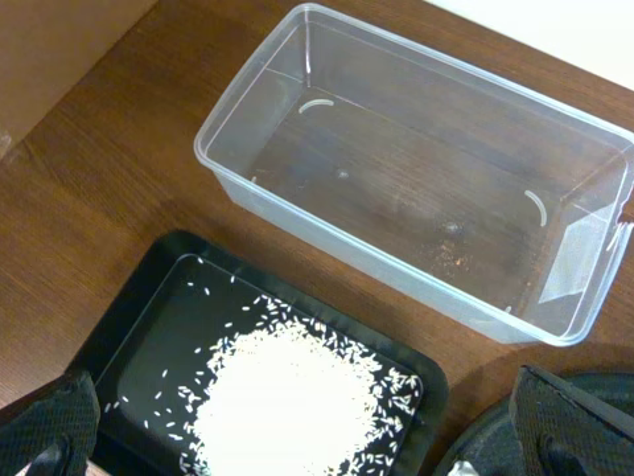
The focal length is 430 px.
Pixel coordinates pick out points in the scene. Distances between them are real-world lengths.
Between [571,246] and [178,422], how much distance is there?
361 mm

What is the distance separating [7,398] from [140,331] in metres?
0.124

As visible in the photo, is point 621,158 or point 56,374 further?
point 56,374

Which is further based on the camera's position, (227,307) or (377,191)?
(377,191)

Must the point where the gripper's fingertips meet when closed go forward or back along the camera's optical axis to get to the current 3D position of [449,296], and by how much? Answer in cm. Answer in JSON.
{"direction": "forward", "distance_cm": 21.7}

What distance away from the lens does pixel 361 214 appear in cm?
42.2

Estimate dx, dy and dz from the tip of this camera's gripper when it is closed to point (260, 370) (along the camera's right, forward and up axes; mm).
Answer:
(-45, 273, -80)

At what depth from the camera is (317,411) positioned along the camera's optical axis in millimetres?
357

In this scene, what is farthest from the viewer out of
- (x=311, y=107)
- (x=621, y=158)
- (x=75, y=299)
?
(x=311, y=107)

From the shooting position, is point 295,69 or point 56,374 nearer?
point 56,374

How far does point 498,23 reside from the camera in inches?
19.73

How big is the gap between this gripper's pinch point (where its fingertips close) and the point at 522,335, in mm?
259

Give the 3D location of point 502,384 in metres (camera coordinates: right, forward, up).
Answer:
(0.158, 0.367, -0.125)

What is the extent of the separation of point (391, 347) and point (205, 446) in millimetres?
173

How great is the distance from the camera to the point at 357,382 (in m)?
0.365

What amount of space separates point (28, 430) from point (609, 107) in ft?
1.864

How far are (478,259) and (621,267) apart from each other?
134 millimetres

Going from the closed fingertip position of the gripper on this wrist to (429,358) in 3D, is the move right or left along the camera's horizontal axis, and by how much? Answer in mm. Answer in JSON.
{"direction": "right", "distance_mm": 92}

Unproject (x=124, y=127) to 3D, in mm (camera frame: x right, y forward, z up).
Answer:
(-209, 460, 120)

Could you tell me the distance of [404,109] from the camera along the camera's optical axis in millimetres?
439

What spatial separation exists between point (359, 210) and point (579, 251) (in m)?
0.189

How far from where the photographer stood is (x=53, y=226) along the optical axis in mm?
418

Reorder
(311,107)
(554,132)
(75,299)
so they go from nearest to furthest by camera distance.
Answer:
(554,132) < (75,299) < (311,107)

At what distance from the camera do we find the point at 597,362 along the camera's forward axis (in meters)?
0.373

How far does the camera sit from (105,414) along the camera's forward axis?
354mm

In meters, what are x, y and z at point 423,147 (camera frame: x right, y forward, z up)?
(0.110, 0.448, 0.094)

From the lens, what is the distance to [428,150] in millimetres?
446
